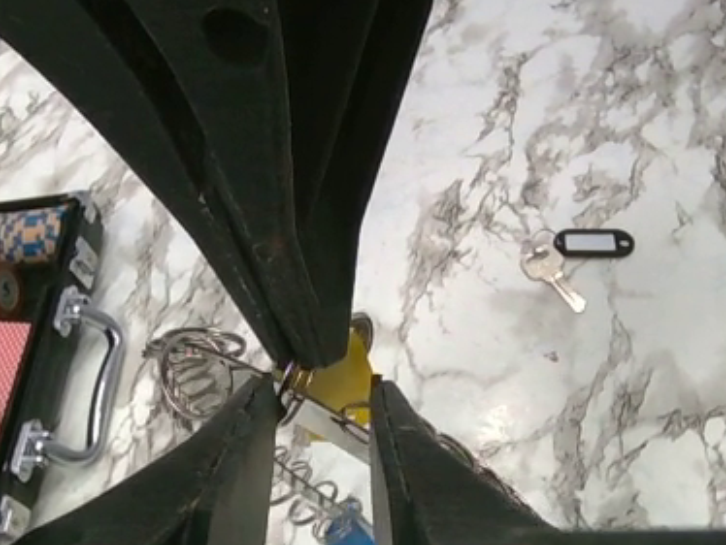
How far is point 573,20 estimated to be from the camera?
62.1 cm

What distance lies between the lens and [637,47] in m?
0.589

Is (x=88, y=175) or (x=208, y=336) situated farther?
(x=88, y=175)

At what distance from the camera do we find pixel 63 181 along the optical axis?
603 millimetres

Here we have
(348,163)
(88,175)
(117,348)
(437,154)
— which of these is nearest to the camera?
(348,163)

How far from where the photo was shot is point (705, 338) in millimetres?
427

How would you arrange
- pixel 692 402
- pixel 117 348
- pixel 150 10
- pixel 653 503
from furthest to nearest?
pixel 117 348 → pixel 692 402 → pixel 653 503 → pixel 150 10

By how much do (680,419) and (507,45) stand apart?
34.0cm

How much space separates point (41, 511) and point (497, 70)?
446 mm

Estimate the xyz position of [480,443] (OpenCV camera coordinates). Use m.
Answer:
(0.064, 0.093, 0.410)

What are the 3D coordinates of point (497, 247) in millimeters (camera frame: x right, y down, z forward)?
(87, -16, 491)

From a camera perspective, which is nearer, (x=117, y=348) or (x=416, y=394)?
(x=416, y=394)

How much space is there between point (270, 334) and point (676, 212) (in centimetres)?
40.6

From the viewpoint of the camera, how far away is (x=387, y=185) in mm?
541

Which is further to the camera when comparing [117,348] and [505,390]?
[117,348]

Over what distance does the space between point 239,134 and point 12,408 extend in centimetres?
37.7

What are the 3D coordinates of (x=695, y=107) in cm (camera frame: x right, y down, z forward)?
(23.4, -11.5, 53.9)

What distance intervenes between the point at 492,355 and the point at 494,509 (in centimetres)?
36.4

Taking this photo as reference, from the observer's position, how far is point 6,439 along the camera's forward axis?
41.4 centimetres

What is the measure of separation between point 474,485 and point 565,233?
1.347 feet

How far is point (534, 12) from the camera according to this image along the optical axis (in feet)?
2.085

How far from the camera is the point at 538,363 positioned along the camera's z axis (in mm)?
434

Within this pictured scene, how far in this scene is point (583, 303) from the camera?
45.4 cm
